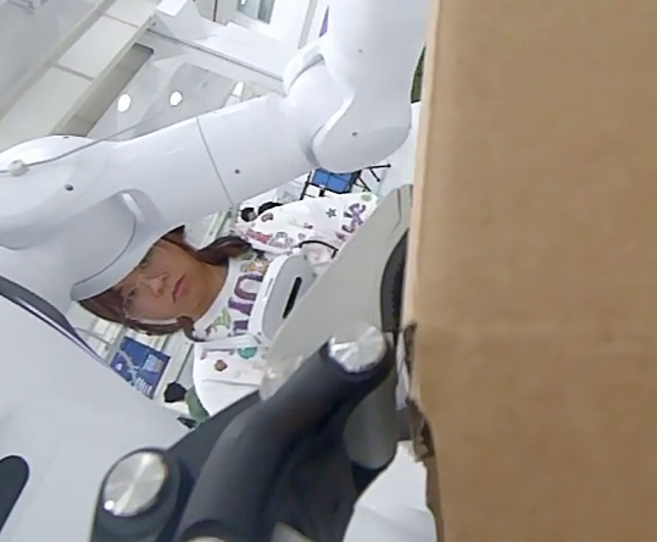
**For this image, determine the depth of the spot at (x=493, y=83).**
75 mm.

**The spot at (x=200, y=243) and the spot at (x=438, y=83): which is further from the camera?**
The spot at (x=200, y=243).

**I'd like the distance from the camera to the spot at (x=50, y=269).**
524 mm.

**How much more distant than the spot at (x=417, y=293) is the spot at (x=40, y=275)?**
453 mm.

**Work out how far the spot at (x=55, y=60) is from the camera's viewpoint.**
5621 mm.

